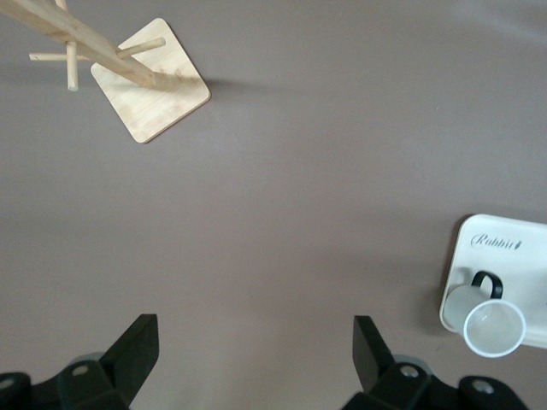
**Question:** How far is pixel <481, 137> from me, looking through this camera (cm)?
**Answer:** 56.9

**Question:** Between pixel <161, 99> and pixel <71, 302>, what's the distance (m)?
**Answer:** 0.432

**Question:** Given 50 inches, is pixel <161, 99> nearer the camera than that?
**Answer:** Yes

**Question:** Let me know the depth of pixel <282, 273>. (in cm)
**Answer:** 61.7

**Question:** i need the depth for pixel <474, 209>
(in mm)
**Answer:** 585

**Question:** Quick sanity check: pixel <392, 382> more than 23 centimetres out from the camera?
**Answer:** No

